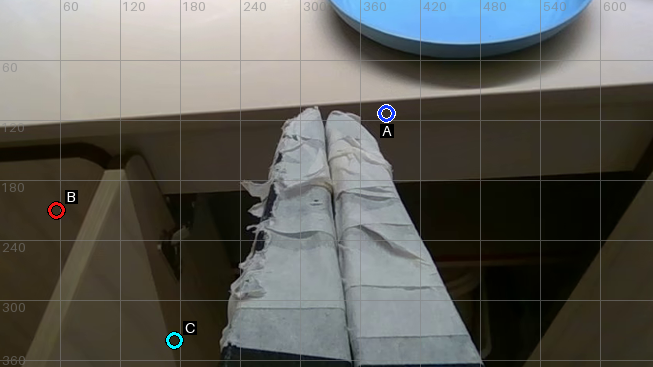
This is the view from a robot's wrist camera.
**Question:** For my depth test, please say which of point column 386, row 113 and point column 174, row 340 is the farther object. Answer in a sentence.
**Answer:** It's point column 174, row 340.

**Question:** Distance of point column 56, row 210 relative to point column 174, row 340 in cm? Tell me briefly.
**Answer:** Looks like 15.8 centimetres.

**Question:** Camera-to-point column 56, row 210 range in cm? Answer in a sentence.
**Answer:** That's 41.3 centimetres.

